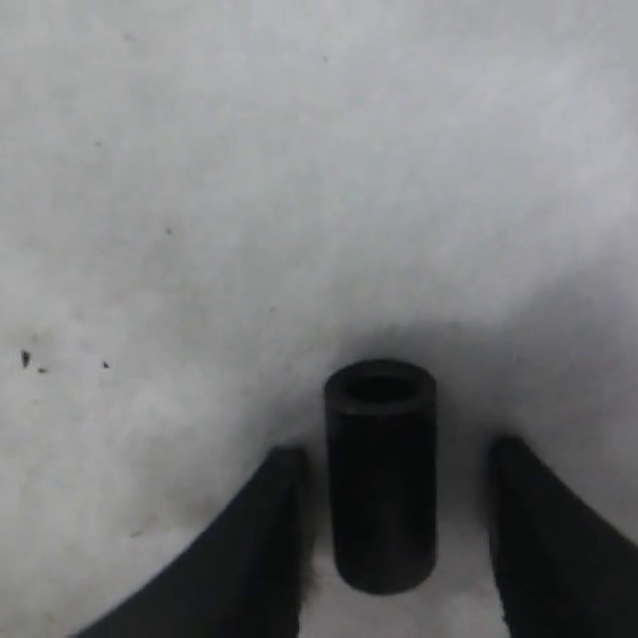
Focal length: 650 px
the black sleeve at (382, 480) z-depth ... 9.7 centimeters
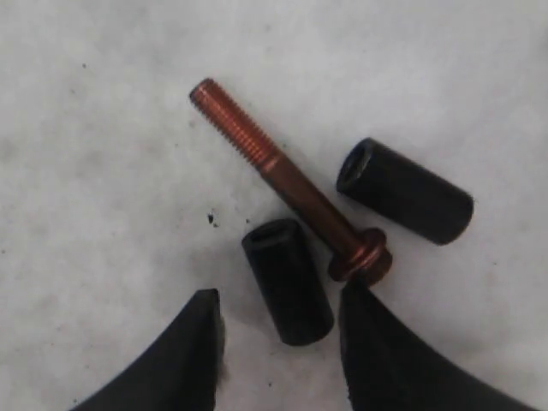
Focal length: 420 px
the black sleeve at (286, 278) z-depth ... 10.7 centimeters
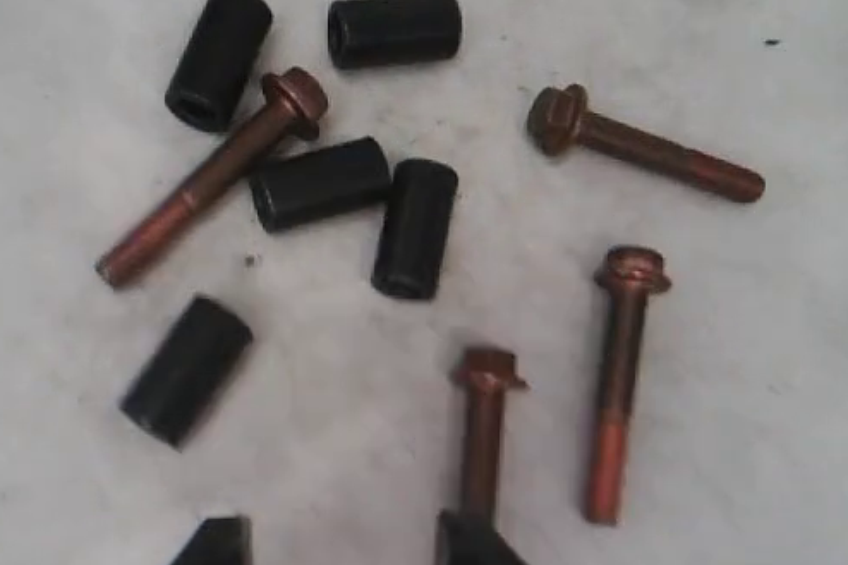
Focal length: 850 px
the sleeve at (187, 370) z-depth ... 19.6 centimeters
